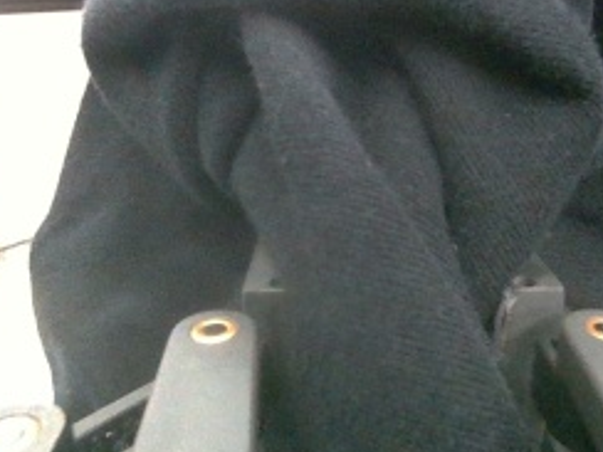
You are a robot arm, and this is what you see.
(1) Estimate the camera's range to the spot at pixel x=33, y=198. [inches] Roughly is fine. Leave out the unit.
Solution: 60
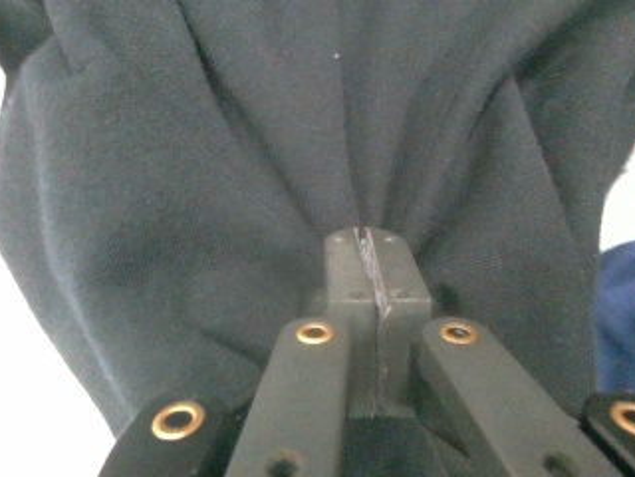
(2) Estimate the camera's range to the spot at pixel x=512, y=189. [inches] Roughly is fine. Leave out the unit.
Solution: 5
